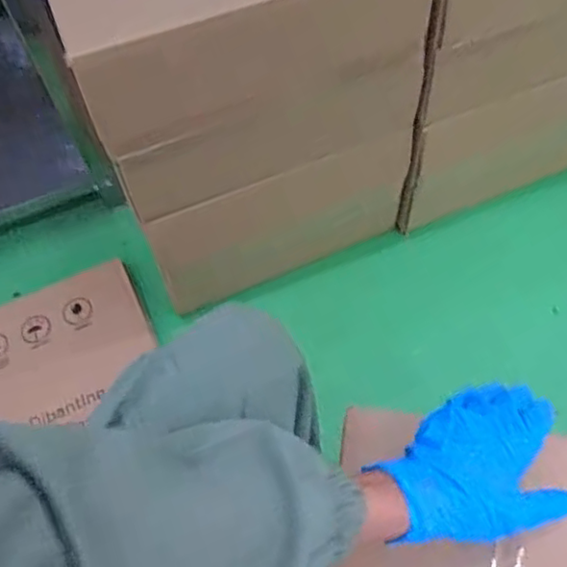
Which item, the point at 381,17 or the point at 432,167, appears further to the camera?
the point at 432,167

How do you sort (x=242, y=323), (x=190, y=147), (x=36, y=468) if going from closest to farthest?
1. (x=36, y=468)
2. (x=242, y=323)
3. (x=190, y=147)

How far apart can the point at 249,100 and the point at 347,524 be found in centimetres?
42.7

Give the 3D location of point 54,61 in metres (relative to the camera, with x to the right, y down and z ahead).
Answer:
(-0.357, -0.346, 0.970)

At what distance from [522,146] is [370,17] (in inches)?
16.71

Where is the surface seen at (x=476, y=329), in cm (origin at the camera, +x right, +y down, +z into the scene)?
(30.3, 6.9, 101.8)

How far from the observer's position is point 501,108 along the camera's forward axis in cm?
84.7

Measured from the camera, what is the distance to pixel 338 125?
754 millimetres

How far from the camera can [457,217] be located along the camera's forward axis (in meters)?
1.025

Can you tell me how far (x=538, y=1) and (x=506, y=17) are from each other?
0.040 m

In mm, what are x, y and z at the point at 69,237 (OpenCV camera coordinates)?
(-364, -80, 1085)

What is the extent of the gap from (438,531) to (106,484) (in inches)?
8.43

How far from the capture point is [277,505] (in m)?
0.381

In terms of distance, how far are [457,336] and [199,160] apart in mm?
531

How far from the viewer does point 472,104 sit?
0.815 metres

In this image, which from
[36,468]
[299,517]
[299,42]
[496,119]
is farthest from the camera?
[496,119]

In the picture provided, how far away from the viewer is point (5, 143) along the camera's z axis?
1.484 m

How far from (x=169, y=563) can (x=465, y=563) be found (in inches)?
10.58

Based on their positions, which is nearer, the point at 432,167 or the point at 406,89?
the point at 406,89

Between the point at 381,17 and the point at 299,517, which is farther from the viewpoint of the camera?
the point at 381,17

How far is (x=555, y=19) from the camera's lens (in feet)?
2.412

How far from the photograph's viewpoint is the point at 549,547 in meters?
0.537

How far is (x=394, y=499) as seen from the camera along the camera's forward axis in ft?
1.371
